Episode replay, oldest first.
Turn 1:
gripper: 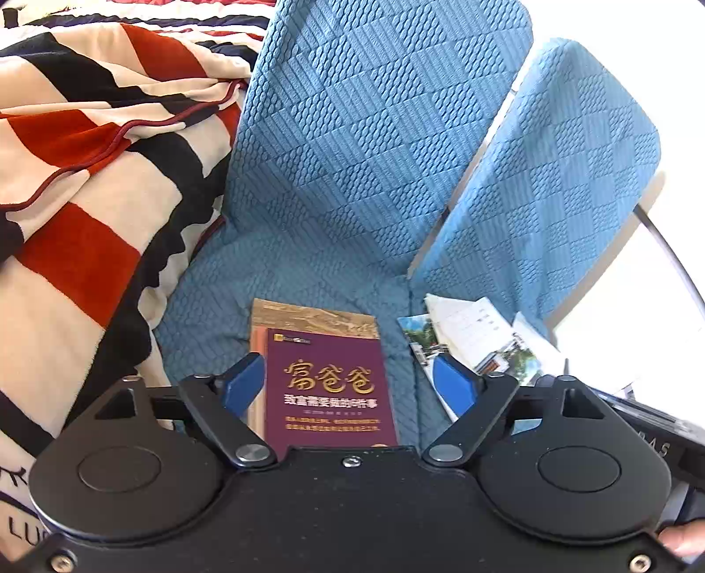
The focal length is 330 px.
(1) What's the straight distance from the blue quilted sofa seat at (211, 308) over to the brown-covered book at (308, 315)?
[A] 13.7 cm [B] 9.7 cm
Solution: [A]
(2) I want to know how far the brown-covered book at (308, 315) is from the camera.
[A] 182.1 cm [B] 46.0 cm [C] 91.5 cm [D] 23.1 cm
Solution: [B]
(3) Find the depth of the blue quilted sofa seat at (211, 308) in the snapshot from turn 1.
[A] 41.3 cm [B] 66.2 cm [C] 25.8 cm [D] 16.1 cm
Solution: [A]
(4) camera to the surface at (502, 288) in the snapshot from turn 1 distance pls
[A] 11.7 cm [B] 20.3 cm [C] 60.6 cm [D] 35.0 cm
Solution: [C]
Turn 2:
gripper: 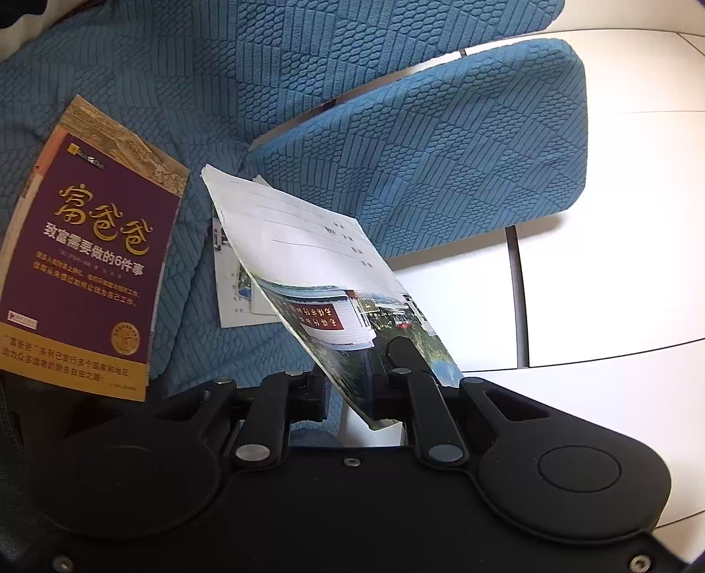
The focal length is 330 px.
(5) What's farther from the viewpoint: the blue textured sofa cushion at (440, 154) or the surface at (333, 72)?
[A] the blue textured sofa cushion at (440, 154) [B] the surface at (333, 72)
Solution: [A]
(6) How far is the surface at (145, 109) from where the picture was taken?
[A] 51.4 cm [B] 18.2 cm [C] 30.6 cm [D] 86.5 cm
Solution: [C]
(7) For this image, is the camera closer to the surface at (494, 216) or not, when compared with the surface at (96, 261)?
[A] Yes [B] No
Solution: [B]
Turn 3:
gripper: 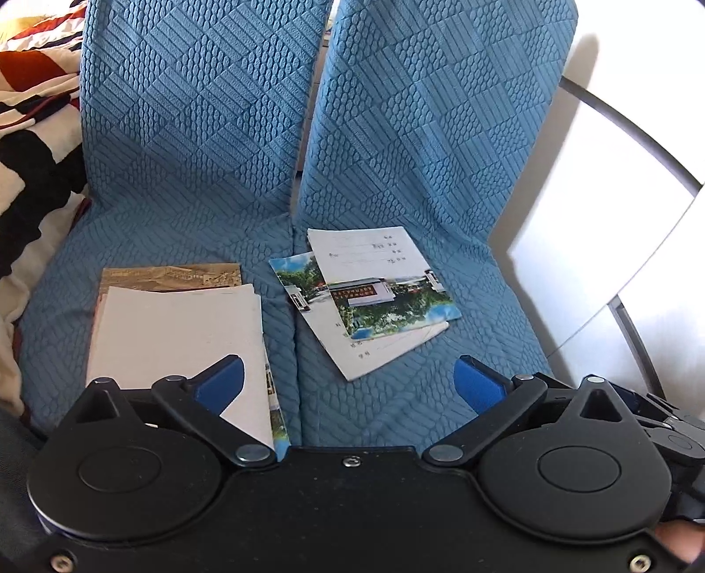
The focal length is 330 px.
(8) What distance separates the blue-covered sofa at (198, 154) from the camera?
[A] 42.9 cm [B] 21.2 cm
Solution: [A]
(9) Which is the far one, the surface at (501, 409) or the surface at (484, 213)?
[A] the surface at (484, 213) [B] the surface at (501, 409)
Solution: [A]
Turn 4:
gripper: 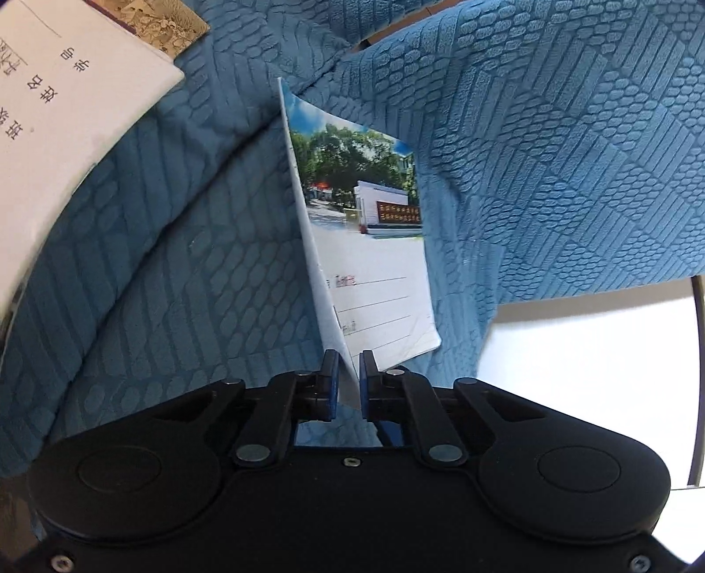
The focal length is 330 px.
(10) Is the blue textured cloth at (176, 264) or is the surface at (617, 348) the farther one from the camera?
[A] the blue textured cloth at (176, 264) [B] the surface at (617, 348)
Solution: [B]
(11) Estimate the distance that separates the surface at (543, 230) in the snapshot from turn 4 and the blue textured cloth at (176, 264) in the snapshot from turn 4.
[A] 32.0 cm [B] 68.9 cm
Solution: [A]
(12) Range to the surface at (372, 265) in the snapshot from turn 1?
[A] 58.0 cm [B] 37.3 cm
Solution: [A]
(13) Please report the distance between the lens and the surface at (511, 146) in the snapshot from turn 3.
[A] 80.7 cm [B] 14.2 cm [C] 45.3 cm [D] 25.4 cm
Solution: [C]
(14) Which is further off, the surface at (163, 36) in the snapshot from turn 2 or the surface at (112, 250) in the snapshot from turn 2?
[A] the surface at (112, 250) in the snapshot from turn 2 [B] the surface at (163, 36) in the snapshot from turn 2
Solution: [B]
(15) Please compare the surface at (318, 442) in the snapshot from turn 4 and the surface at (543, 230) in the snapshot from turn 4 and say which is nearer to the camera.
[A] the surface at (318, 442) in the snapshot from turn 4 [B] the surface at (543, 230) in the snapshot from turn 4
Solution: [A]
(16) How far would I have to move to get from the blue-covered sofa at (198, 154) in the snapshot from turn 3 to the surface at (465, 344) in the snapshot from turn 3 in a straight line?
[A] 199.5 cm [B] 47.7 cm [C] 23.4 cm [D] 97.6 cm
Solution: [B]
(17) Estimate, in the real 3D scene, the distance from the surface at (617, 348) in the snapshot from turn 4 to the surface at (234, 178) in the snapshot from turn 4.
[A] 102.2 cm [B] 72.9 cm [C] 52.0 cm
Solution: [C]
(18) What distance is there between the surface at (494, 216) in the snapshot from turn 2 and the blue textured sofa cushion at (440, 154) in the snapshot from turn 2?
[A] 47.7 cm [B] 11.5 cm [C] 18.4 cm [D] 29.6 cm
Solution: [C]
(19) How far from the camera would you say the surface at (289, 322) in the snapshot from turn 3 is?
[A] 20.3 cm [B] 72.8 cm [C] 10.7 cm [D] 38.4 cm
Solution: [D]
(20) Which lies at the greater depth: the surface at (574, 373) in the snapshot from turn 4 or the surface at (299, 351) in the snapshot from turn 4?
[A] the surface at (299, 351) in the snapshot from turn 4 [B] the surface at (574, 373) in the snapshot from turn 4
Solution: [B]
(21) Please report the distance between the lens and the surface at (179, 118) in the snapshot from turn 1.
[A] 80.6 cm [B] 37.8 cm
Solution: [B]
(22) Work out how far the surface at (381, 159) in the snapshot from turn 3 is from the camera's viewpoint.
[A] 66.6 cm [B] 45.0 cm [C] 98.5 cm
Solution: [B]
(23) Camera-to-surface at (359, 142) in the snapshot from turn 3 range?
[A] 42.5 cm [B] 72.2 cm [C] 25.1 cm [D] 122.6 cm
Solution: [A]
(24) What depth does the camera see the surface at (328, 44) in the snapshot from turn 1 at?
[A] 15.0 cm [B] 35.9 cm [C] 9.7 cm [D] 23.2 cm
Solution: [B]
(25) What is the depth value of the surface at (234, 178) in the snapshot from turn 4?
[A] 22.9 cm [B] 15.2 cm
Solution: [B]
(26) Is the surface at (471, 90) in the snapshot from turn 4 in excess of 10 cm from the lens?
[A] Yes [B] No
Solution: [A]
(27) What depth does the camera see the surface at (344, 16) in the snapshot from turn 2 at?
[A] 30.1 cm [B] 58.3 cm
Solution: [A]
